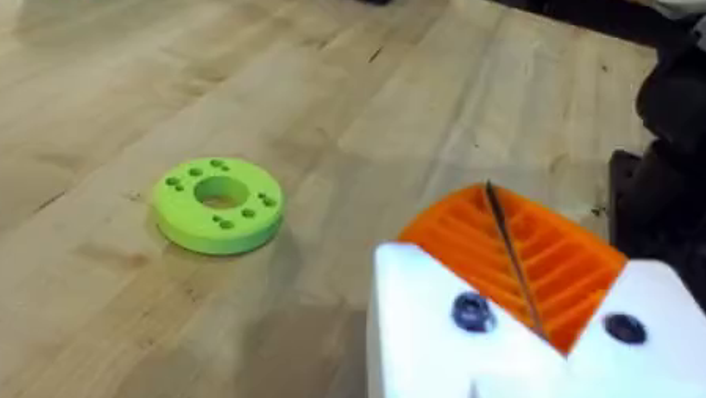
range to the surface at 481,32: 81.7 cm
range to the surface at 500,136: 58.1 cm
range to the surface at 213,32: 65.7 cm
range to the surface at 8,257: 35.2 cm
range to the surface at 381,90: 61.7 cm
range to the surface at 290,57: 64.1 cm
